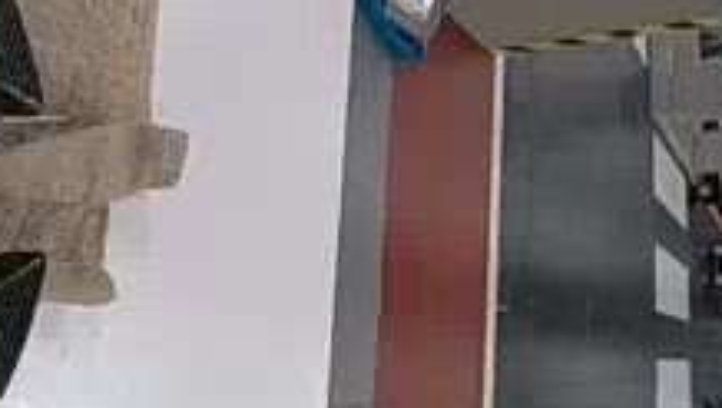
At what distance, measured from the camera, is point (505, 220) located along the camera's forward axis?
10.175 ft

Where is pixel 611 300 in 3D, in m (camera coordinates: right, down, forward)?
(1.557, 0.602, 4.720)

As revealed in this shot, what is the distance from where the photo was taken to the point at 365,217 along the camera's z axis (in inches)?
80.55

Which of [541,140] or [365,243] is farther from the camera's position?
[541,140]

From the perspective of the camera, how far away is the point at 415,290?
7.627 ft

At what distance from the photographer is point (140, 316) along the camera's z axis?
0.264m

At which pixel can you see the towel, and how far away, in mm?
(77, 170), 215 mm

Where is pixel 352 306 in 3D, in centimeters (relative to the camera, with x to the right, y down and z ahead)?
(-2.9, 27.8, 197.5)

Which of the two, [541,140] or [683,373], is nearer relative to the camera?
[541,140]

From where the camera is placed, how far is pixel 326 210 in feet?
1.216

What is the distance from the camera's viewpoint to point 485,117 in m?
2.907

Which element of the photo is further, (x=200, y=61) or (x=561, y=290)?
(x=561, y=290)

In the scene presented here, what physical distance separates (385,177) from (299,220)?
1814mm

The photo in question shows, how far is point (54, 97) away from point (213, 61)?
8.7 cm

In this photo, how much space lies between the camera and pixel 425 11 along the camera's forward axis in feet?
6.794

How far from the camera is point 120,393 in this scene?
0.257 m

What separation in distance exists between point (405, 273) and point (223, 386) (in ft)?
6.479

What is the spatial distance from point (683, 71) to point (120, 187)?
284.49 inches
